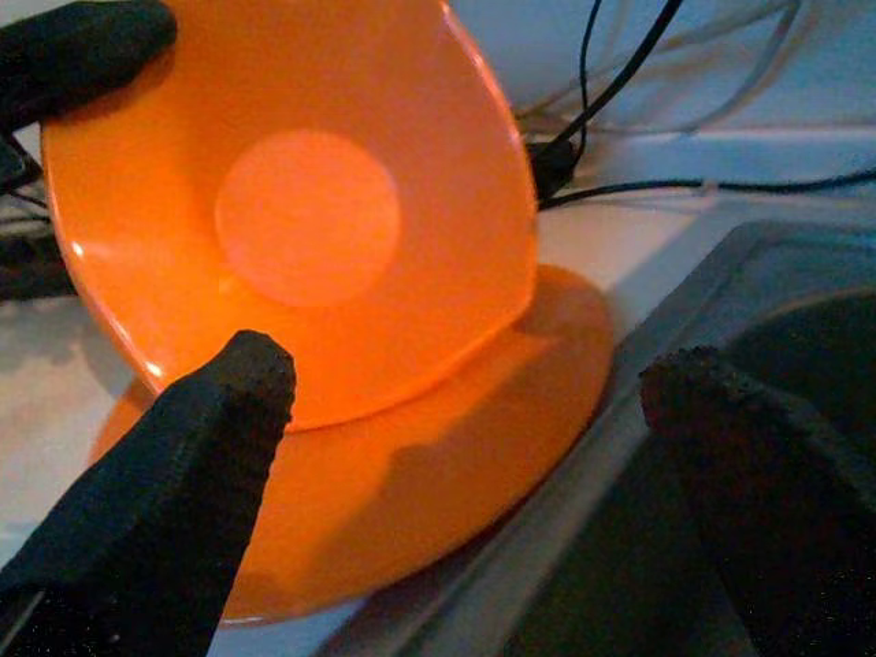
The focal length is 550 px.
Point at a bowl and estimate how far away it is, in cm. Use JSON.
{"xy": [294, 205], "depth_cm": 25.6}
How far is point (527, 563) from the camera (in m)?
0.15
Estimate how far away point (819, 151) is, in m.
0.33
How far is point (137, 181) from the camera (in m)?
0.22
